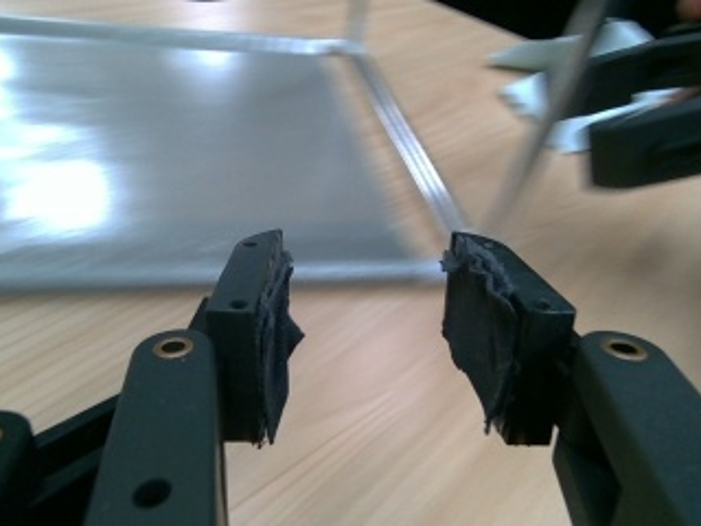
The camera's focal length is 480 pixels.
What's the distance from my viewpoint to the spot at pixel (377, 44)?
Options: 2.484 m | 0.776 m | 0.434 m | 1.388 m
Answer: 0.434 m
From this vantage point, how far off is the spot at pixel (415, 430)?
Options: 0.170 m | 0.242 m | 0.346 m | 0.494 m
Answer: 0.170 m
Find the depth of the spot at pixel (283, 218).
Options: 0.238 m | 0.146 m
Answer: 0.238 m
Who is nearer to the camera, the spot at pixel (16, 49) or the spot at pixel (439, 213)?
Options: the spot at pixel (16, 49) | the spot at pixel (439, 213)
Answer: the spot at pixel (439, 213)
